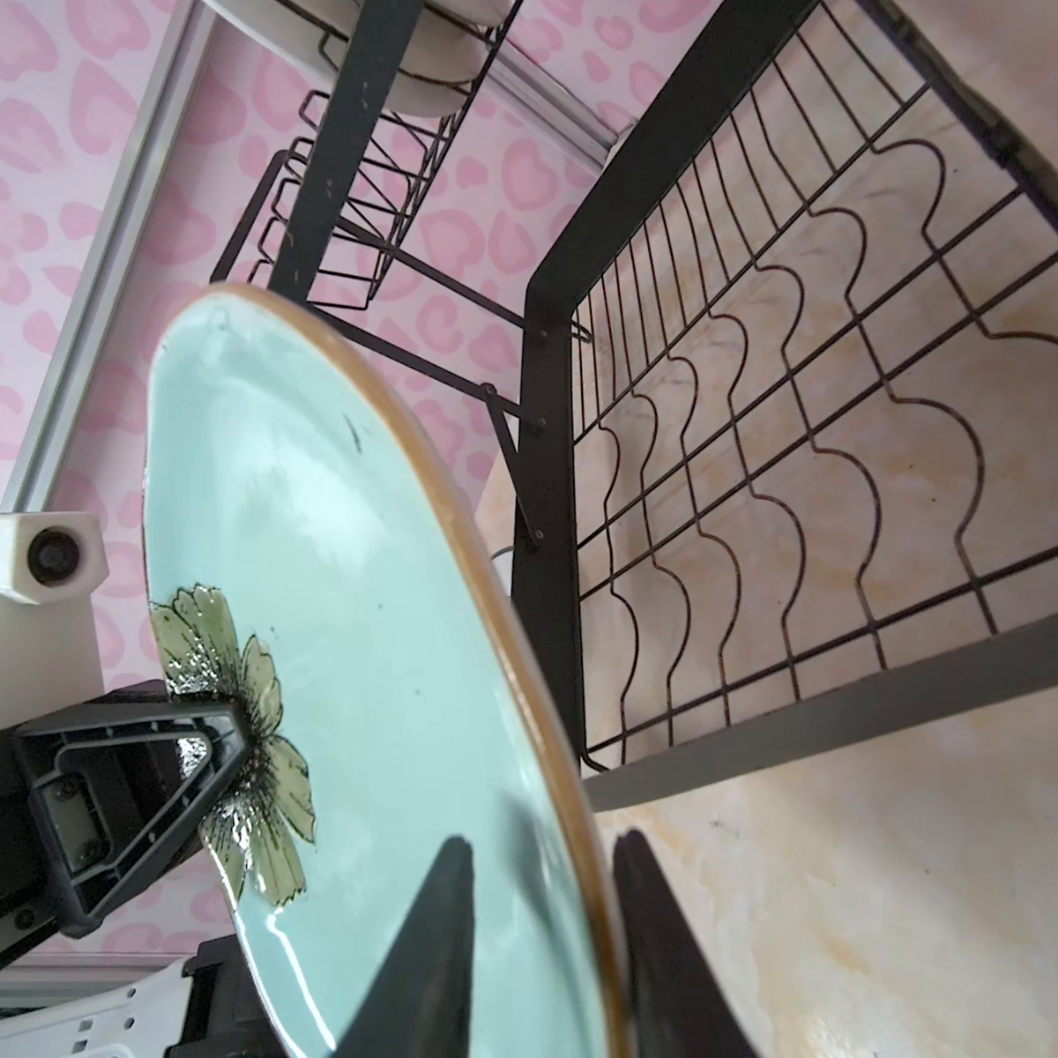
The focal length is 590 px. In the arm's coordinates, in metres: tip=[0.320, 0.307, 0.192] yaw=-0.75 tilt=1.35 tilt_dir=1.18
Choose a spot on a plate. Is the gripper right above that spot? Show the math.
Plate: at (331, 607)
Spot straight below the gripper: (1048, 939)
Gap right in the picture ≈ -0.036 m
Gap up in the picture ≈ 0.055 m
Picture right, in the arm's axes = (cos(yaw), sin(yaw)) = (cos(-0.75), sin(-0.75)) = (0.732, -0.682)
Picture up, in the arm's axes = (-sin(yaw), cos(yaw)) = (0.682, 0.732)
Move = gap right * picture right + gap up * picture up = -0.036 * (0.732, -0.682) + 0.055 * (0.682, 0.732) = (0.011, 0.065) m
Goal = tip + move = (0.320, 0.307) + (0.011, 0.065) = (0.331, 0.372) m
Length of the move = sqrt(0.011^2 + 0.065^2) = 0.066 m
Lined up (within 0.02 m)? 0.066 >= 0.02, so no
